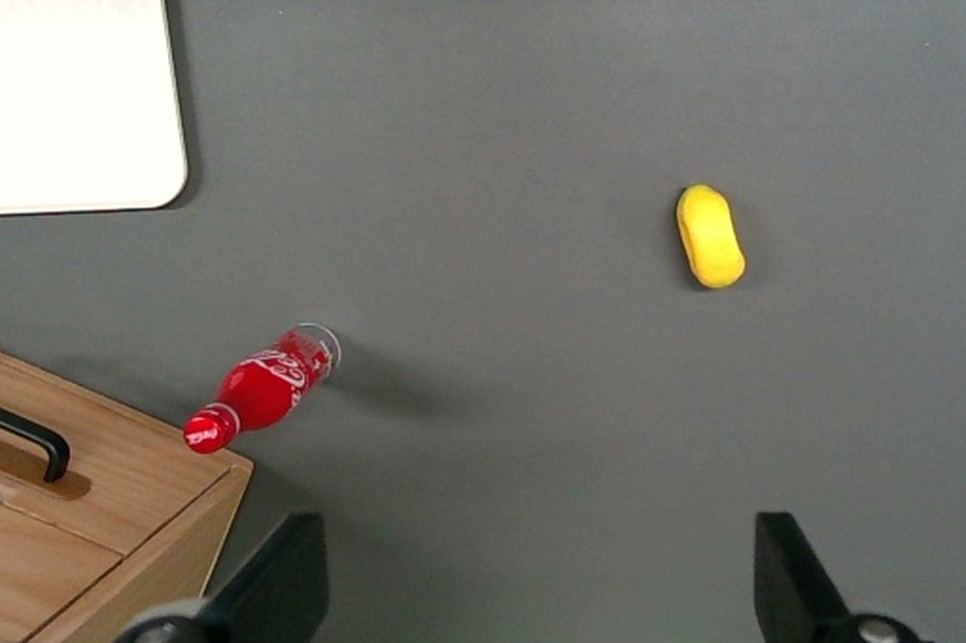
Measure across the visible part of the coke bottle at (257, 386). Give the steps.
Real span ≈ 5.0 cm
Edges: (237, 365), (284, 415)
Span in pixels = sqrt((284 - 237)^2 + (415 - 365)^2) = 69 px
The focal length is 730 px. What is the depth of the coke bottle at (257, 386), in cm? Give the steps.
Depth = focal length * real span / span in pixels = 730 * 5.0 / 69 = 52.9 cm
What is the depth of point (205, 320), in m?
0.643
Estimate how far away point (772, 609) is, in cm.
12.4
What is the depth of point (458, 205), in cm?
62.4
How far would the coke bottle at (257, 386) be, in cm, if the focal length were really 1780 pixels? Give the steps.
Depth = focal length * real span / span in pixels = 1780 * 5.0 / 69 = 129.0 cm
